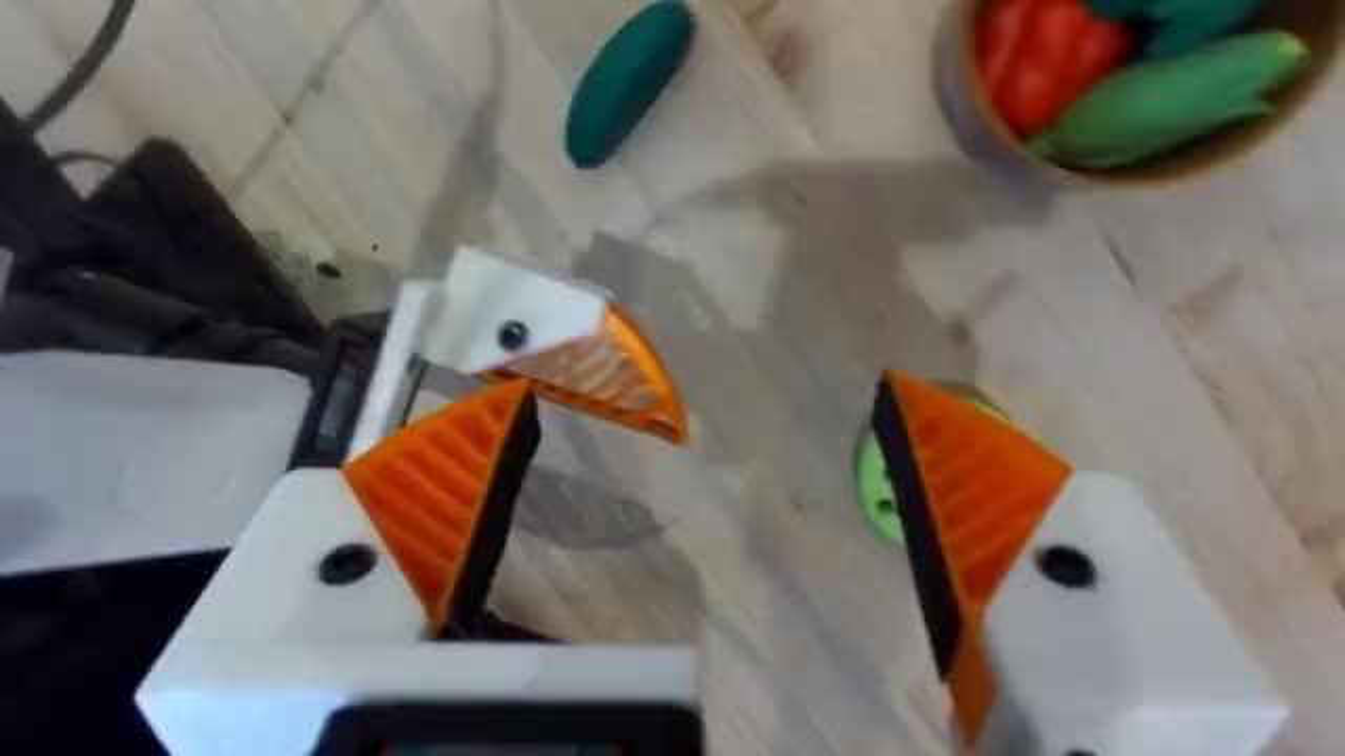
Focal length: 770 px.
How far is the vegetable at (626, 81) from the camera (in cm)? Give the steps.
Physical span: about 3.3 cm
Edges: (595, 57), (652, 101)
Span in the image = sqrt((652 - 595)^2 + (101 - 57)^2) = 72 px
Depth = focal length * physical span / span in the image = 770 * 3.3 / 72 = 35.3 cm
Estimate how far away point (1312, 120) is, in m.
0.36
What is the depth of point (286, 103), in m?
0.42
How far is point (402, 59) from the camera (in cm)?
40.7
